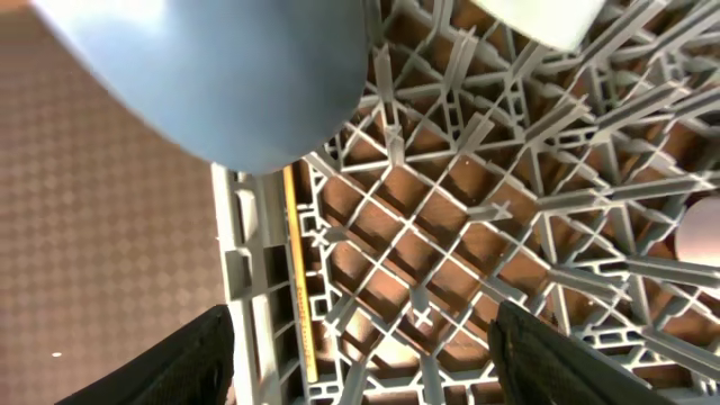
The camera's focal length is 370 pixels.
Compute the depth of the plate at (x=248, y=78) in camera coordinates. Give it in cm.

Somewhere near 11.9 cm.

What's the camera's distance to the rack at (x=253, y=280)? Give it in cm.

That's 23.6 cm.

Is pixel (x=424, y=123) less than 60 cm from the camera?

yes

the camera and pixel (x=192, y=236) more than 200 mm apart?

yes

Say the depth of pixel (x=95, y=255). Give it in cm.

Close to 33.3 cm.

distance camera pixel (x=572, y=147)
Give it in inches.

Its depth is about 11.1 in.

